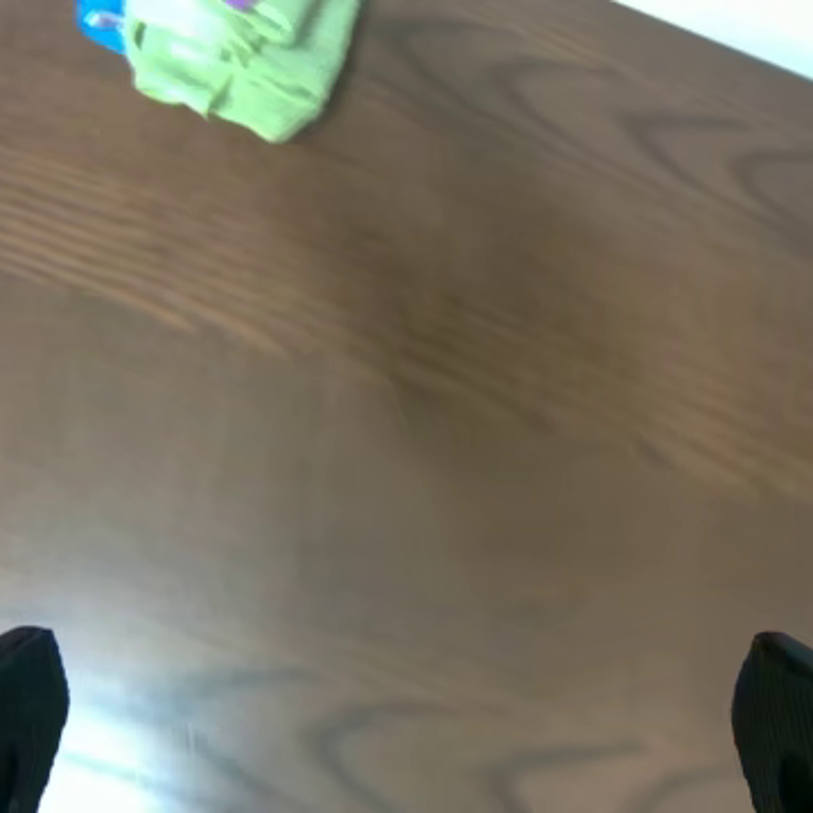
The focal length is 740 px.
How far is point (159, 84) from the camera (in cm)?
42.3
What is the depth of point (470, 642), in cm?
45.7
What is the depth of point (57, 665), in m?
0.095
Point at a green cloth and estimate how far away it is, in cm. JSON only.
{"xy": [235, 64], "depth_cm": 43.0}
